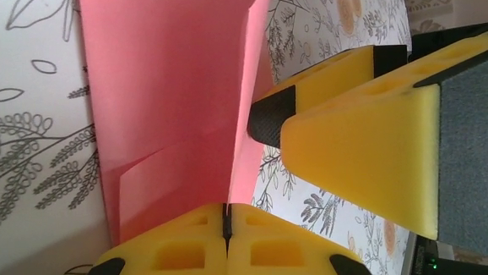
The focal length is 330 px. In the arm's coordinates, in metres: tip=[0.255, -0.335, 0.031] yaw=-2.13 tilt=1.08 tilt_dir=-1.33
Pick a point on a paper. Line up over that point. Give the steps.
Paper: pixel (171, 58)
Going straight down, the gripper lands at: (191, 217)
Offset right in the picture: about -0.011 m
Offset up in the picture: about 0.048 m
Picture right, in the arm's axes = (cos(yaw), sin(yaw)) = (cos(-2.13), sin(-2.13)) = (-0.531, -0.848)
Picture up, in the arm's axes = (-sin(yaw), cos(yaw)) = (0.848, -0.531)
Move = offset right * picture right + offset up * picture up = -0.011 * (-0.531, -0.848) + 0.048 * (0.848, -0.531) = (0.047, -0.016) m
Goal = tip + move = (0.255, -0.335) + (0.047, -0.016) = (0.302, -0.351) m
Distance to move = sqrt(0.047^2 + (-0.016)^2) = 0.050 m
Lined up already (within 0.02 m)? 0.050 >= 0.02, so no
